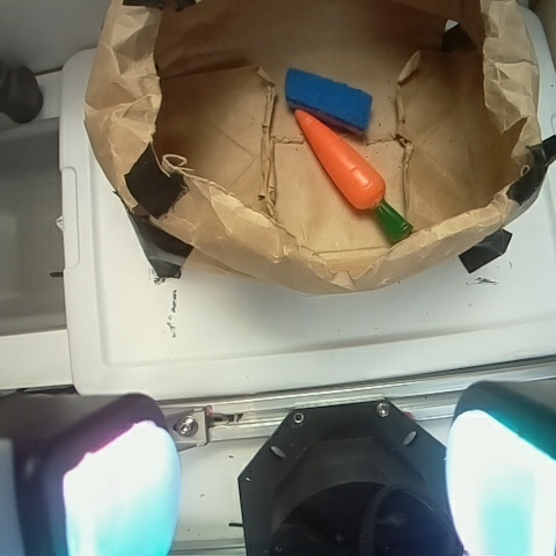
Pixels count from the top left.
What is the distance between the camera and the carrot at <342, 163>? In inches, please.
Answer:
about 10.9 inches
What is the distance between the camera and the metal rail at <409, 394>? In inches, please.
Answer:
about 10.8 inches
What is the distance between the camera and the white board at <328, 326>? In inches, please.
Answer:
about 11.2 inches
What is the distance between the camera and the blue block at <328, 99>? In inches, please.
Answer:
about 11.0 inches
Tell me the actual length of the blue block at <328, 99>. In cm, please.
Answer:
about 6.7 centimetres
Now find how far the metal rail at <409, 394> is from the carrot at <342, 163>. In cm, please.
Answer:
about 17.4 centimetres
